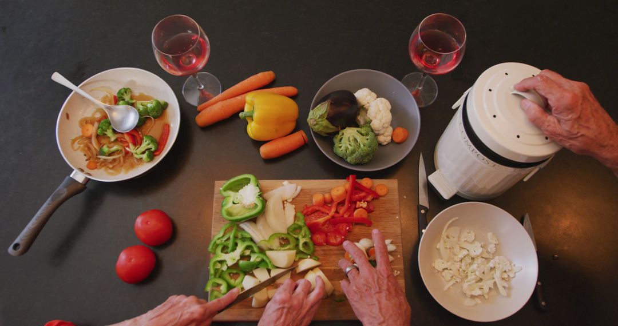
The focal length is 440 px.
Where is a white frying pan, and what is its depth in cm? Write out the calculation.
Position in the image: (74, 129)
Edges: (8, 251), (149, 74)
Size in the image = sqrt((149 - 8)**2 + (251 - 74)**2) = 226 px
Actual size ~ 43.1 cm
Depth = focal length * actual size / size in the image = 440 * 43.1 / 226 = 83.9 cm
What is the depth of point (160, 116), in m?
0.857
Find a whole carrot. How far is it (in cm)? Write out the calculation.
Position in the image: (236, 106)
Edges: (195, 120), (294, 87)
Size in the image = sqrt((294 - 195)**2 + (120 - 87)**2) = 104 px
Actual size ~ 20.7 cm
Depth = focal length * actual size / size in the image = 440 * 20.7 / 104 = 87.6 cm
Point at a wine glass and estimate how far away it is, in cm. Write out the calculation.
Position in the image: (433, 54)
Edges: (417, 103), (449, 15)
Size in the image = sqrt((449 - 417)**2 + (103 - 15)**2) = 94 px
Actual size ~ 16.9 cm
Depth = focal length * actual size / size in the image = 440 * 16.9 / 94 = 79.1 cm
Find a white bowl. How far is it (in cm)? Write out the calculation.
Position in the image: (506, 249)
Edges: (446, 209), (517, 310)
Size in the image = sqrt((517 - 446)**2 + (310 - 209)**2) = 123 px
Actual size ~ 20.9 cm
Depth = focal length * actual size / size in the image = 440 * 20.9 / 123 = 74.8 cm
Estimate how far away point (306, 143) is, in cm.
87.1
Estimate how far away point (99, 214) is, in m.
0.835
